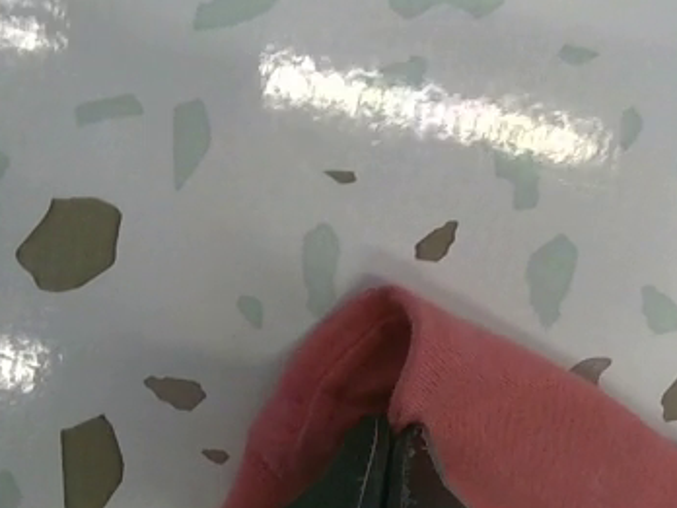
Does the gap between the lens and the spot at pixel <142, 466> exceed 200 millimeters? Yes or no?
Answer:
No.
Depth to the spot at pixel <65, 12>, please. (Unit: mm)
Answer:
Around 132 millimeters.
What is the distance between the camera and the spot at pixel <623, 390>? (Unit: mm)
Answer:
Around 168 millimeters.
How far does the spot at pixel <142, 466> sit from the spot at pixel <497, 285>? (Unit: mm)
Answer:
Around 79 millimeters.
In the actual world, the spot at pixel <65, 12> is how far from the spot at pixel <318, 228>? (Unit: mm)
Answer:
Around 55 millimeters.
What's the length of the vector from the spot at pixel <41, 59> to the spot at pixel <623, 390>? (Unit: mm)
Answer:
Around 135 millimeters.
